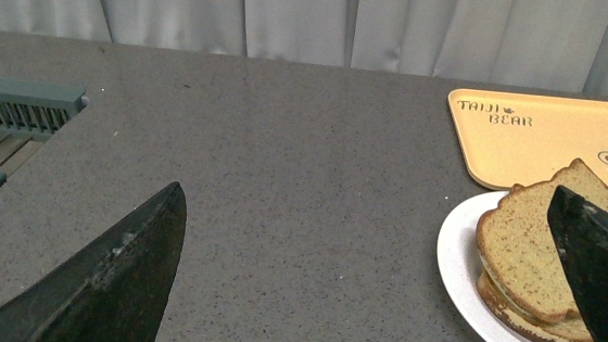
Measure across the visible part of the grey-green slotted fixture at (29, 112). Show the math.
Real size ≈ 8.6 cm
Opposite edges: (27, 136), (32, 81)
Size in the image = √((32 − 27)² + (136 − 81)²) = 55 px
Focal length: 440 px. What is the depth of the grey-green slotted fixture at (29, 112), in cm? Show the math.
Depth = focal length × real size ÷ size in the image = 440 × 8.6 ÷ 55 = 68.8 cm
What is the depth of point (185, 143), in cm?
55.6
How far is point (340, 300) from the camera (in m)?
0.379
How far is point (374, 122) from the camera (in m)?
0.618
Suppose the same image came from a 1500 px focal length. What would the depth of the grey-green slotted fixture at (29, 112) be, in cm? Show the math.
Depth = focal length × real size ÷ size in the image = 1500 × 8.6 ÷ 55 = 234.5 cm
